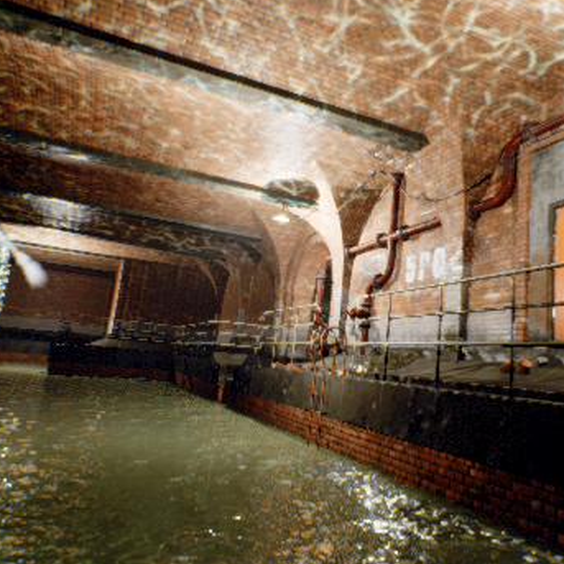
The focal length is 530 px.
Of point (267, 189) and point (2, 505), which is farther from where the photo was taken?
point (2, 505)

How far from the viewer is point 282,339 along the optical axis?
1817cm

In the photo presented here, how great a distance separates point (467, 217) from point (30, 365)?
29.3 meters

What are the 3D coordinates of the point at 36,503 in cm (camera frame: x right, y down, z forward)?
(-817, 751, 1934)

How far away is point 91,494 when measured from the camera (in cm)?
2041

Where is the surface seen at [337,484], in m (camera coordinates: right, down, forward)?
(0.92, 3.15, 8.32)

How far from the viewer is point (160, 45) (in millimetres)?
7728

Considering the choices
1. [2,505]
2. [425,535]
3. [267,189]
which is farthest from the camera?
[2,505]

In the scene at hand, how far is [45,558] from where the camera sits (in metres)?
14.7

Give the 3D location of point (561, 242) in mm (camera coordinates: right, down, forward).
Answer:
(4174, -593, 7371)

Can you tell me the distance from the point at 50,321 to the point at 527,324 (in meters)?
32.4

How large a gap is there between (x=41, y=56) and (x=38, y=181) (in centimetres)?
756

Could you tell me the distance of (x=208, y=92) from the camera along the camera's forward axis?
9.17 m

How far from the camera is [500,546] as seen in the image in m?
4.33

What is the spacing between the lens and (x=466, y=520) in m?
5.48

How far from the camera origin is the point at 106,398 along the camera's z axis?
23775mm

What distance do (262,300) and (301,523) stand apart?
1258 cm

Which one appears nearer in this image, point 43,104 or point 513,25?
point 513,25

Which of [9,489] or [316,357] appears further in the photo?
[9,489]

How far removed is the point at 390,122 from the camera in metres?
9.01

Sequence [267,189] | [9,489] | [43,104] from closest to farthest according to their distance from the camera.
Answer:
[43,104] → [267,189] → [9,489]

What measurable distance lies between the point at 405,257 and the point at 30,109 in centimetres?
832

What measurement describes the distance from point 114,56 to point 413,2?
172 inches
